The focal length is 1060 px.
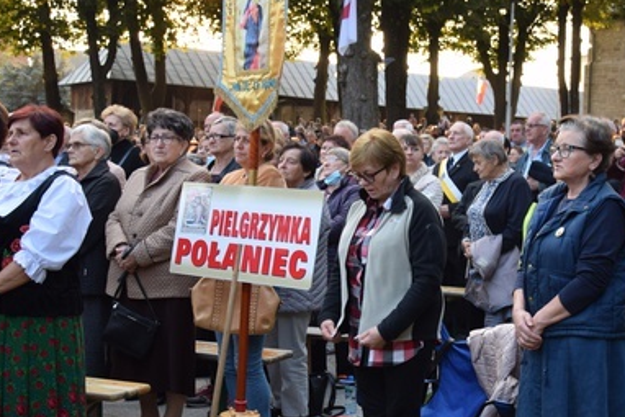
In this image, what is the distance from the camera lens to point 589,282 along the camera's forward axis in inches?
175

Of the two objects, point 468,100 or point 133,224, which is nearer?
point 133,224

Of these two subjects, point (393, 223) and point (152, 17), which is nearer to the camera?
point (393, 223)

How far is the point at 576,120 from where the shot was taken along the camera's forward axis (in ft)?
15.5

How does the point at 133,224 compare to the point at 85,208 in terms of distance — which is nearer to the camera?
the point at 85,208

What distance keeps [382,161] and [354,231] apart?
45 centimetres

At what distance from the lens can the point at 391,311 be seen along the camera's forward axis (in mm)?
5148

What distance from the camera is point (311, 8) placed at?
105 ft

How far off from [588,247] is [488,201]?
3.57 meters

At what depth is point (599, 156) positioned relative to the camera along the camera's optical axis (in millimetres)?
4677

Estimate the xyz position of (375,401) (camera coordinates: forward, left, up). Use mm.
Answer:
(5320, -318, -973)

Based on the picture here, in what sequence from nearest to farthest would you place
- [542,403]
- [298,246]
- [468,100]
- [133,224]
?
[542,403]
[298,246]
[133,224]
[468,100]

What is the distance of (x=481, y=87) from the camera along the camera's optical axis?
156 ft

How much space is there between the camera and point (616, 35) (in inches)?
2288

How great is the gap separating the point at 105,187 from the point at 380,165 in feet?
8.01

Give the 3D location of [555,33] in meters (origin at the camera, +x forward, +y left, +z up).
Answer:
(39.19, -9.12, 6.58)

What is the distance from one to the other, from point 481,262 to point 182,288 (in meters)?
2.44

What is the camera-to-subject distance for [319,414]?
7.88m

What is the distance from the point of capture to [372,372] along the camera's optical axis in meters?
5.28

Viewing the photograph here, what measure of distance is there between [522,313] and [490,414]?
0.93 meters

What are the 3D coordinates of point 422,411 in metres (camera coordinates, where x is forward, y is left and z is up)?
(5.68, -0.60, -1.10)

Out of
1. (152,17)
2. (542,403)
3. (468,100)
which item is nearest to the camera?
(542,403)

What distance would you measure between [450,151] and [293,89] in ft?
146
